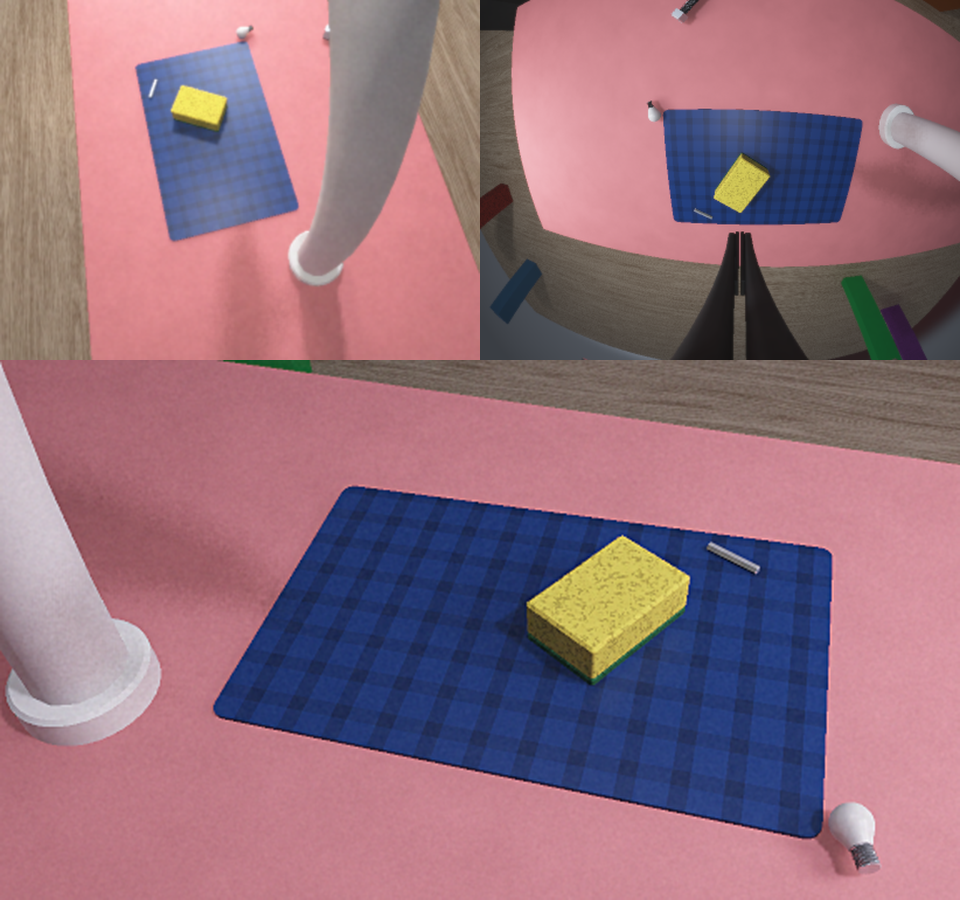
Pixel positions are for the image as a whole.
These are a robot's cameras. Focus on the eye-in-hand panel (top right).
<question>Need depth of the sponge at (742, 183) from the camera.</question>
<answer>The depth is 0.366 metres.</answer>
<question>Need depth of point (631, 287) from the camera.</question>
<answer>The depth is 2.023 metres.</answer>
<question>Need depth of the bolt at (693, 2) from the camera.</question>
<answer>The depth is 0.259 metres.</answer>
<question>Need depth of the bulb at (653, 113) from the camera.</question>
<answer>The depth is 0.339 metres.</answer>
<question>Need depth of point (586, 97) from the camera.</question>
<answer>The depth is 0.352 metres.</answer>
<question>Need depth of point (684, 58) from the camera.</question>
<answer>The depth is 0.316 metres.</answer>
